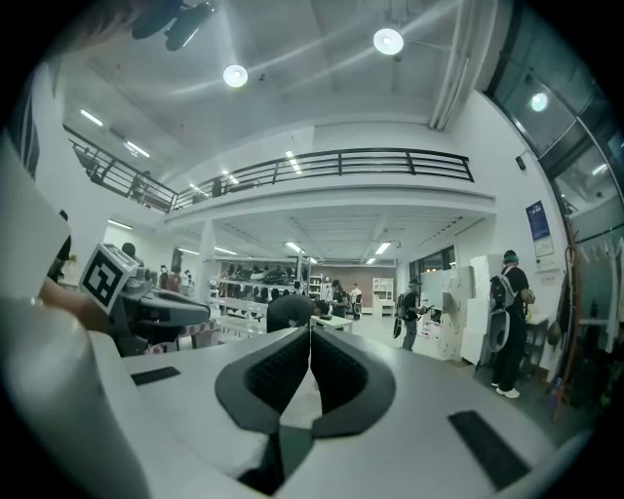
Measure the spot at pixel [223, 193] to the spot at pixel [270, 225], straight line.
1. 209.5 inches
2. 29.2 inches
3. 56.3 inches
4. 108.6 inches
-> 3.
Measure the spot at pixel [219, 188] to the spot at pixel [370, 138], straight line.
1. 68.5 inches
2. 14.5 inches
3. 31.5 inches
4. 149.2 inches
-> 4.
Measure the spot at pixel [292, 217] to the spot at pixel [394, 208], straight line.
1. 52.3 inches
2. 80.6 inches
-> 2.
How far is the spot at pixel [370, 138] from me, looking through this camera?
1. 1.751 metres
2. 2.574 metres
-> 2.
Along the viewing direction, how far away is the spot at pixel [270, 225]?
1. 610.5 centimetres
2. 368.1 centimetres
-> 2.
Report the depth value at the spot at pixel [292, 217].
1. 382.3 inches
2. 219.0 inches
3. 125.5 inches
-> 3.
